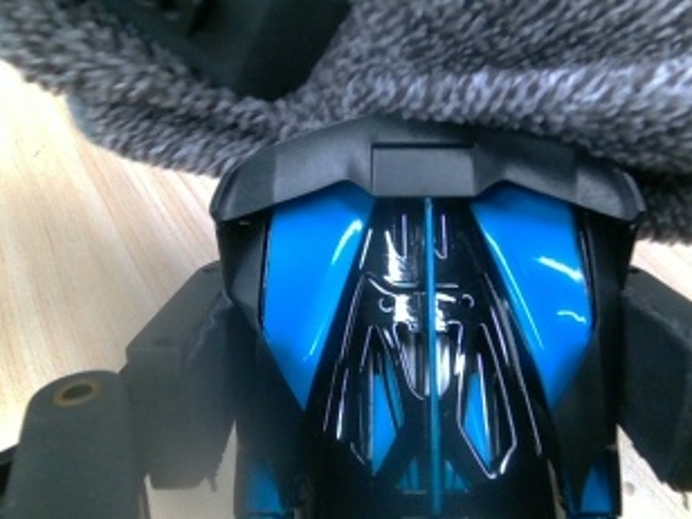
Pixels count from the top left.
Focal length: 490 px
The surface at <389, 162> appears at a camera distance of 7.4 cm.
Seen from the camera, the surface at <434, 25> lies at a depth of 7.4 cm.
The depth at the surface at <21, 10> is 7.8 cm.
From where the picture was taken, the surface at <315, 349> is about 7.2 cm away.
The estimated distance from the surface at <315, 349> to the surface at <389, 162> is 3.0 cm.
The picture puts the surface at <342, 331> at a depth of 7.4 cm.
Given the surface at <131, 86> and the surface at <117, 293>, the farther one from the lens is the surface at <117, 293>.
